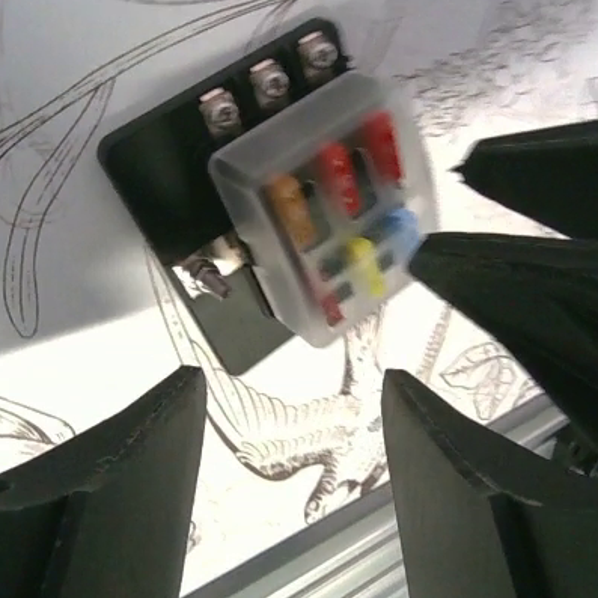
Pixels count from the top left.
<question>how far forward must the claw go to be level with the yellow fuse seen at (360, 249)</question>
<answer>0.029 meters</answer>
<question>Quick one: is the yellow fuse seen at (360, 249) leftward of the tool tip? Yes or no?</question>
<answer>no</answer>
